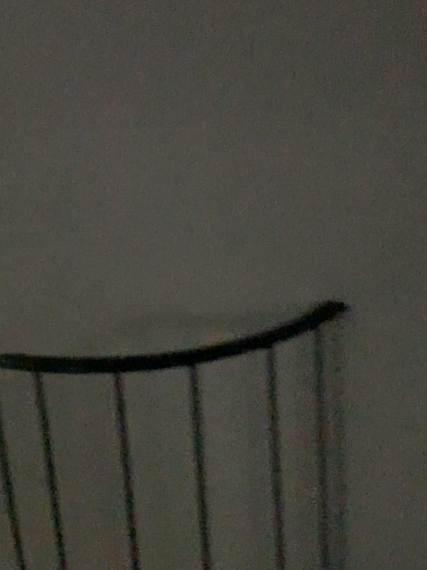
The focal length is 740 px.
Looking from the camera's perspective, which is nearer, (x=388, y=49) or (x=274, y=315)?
(x=388, y=49)

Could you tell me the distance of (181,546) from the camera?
6.57ft

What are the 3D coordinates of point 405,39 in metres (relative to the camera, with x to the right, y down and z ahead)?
(0.34, -0.43, 1.31)

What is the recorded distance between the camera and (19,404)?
220 cm

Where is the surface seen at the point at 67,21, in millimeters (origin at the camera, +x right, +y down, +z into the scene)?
(-340, -613, 1695)

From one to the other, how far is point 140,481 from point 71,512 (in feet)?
0.95

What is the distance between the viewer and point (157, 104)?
5.35 ft

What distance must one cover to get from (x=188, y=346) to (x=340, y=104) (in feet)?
2.26

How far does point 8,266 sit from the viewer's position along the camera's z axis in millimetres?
2065

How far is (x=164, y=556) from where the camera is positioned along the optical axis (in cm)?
204

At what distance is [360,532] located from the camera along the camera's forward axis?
5.50ft

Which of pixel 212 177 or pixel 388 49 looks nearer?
pixel 388 49

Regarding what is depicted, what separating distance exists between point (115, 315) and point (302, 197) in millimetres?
627

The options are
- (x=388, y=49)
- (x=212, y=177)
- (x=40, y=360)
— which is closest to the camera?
(x=388, y=49)

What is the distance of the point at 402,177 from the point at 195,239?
50 cm

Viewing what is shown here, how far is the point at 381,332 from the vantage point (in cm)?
150

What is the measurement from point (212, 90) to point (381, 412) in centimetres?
75

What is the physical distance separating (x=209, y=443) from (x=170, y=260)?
1.54ft

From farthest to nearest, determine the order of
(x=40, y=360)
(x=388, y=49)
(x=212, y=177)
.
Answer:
(x=40, y=360)
(x=212, y=177)
(x=388, y=49)

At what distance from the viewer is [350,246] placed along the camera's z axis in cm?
149

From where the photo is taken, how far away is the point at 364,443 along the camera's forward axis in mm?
1603

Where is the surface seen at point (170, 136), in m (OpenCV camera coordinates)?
(-0.09, -0.33, 1.63)
